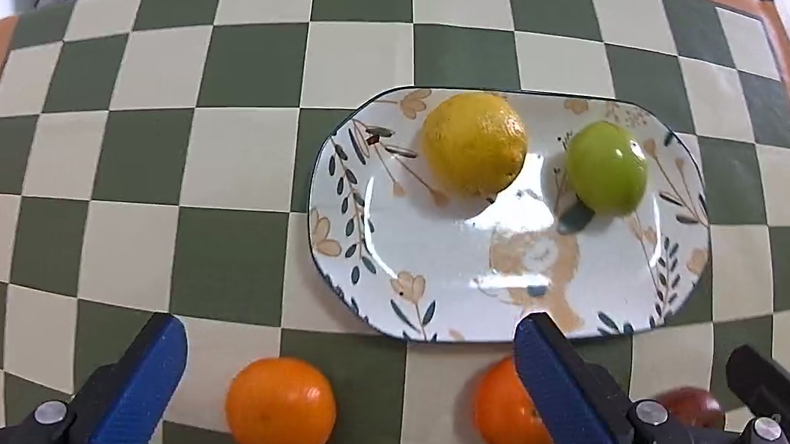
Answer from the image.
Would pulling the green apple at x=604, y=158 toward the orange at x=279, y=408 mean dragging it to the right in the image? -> no
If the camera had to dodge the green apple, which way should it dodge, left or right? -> left
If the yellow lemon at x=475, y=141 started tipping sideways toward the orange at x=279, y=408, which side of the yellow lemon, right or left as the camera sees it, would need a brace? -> left
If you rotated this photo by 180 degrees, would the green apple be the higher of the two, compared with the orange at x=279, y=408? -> no
